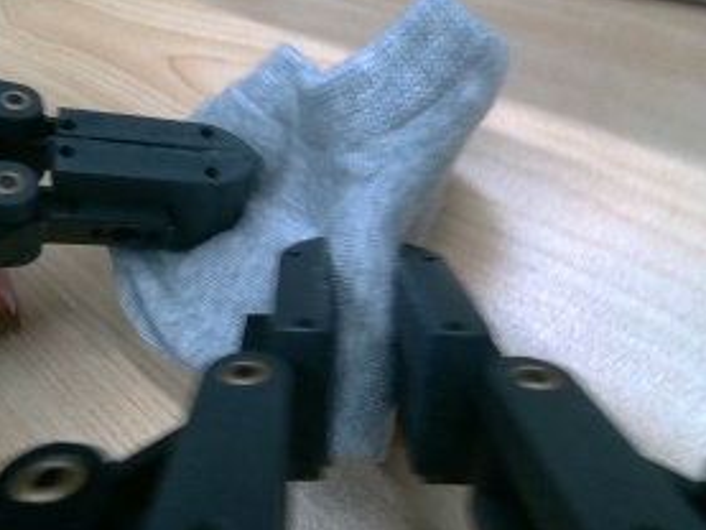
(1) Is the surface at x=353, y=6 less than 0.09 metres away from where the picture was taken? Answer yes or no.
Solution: no
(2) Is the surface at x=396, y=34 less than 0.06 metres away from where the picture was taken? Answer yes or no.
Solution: no
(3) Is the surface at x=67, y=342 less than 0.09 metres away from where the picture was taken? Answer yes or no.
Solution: no
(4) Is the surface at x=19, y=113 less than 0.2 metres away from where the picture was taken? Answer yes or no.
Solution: yes
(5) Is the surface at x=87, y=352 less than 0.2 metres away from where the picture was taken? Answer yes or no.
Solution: yes
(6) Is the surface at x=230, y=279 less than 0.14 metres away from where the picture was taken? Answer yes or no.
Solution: yes
